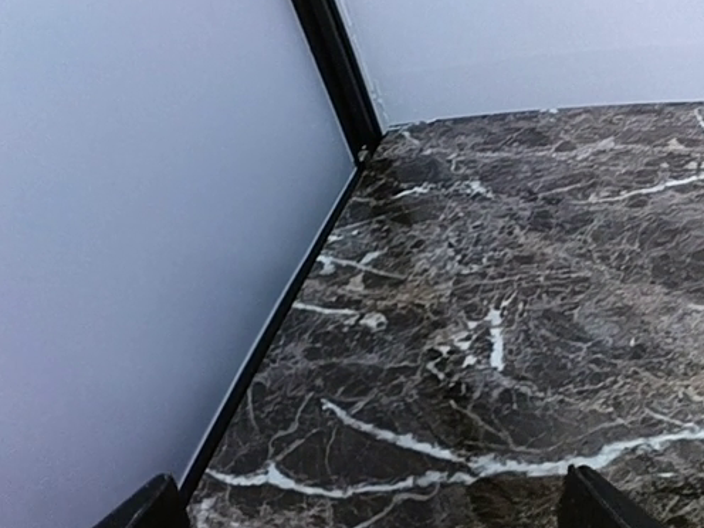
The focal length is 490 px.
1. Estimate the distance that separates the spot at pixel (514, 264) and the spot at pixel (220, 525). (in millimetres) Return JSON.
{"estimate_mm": 209}
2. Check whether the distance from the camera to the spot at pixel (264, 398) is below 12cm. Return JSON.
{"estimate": false}
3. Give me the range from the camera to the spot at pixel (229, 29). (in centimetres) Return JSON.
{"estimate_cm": 32.7}
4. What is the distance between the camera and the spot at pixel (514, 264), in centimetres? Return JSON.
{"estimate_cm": 26.8}
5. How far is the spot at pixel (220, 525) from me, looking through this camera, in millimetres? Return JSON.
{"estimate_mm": 204}
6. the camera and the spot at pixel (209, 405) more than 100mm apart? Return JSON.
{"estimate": true}
